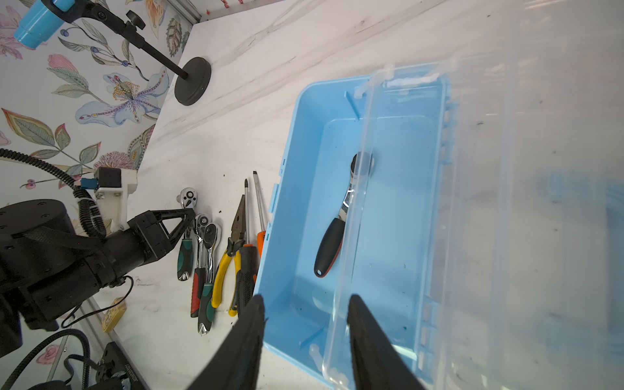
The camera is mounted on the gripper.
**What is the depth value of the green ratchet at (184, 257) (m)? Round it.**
0.38 metres.

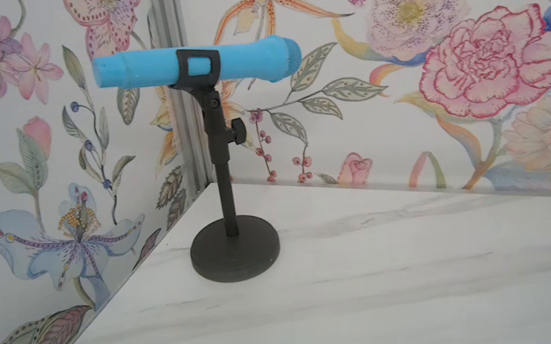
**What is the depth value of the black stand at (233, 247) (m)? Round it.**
0.44 metres.

